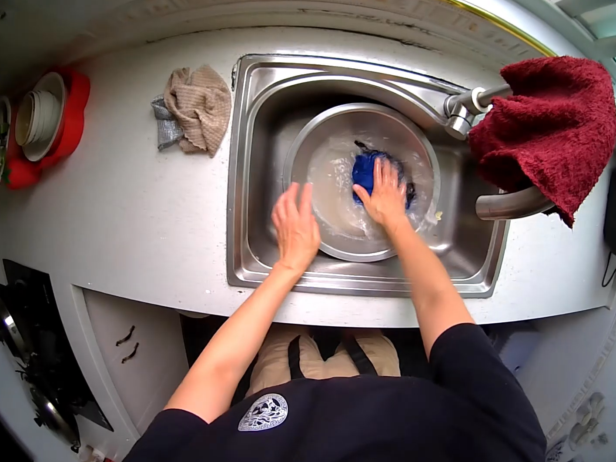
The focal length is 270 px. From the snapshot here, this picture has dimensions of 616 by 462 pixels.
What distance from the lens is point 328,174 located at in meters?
0.610

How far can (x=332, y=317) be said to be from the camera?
0.506 meters

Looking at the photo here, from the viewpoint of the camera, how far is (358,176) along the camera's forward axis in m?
0.602

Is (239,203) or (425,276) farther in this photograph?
(239,203)

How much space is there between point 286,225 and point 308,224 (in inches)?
1.53

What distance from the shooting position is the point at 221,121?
42.0cm

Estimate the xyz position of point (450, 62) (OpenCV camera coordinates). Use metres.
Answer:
(0.278, -0.337, 0.396)

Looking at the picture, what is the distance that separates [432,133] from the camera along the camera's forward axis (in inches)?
20.96

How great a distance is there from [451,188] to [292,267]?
0.463 metres

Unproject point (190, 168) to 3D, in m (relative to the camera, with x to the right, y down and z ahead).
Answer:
(-0.212, -0.116, 0.445)

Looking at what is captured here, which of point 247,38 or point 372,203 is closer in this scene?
point 247,38

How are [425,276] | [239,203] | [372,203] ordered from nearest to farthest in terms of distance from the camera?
[425,276] < [239,203] < [372,203]

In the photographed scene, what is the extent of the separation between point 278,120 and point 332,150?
143 millimetres

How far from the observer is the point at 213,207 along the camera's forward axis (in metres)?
0.460

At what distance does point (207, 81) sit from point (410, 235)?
46.1cm

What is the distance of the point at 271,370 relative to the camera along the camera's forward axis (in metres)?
0.517

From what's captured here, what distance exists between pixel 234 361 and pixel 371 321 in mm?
290

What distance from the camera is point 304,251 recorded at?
0.461 metres

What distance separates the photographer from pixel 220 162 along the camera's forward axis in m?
0.445

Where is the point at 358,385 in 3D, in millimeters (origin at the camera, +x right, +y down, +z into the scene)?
(59, 178, 270)

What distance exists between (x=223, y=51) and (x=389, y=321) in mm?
626

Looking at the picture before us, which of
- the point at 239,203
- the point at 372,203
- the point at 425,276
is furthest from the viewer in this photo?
the point at 372,203

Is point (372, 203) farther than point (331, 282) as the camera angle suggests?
Yes
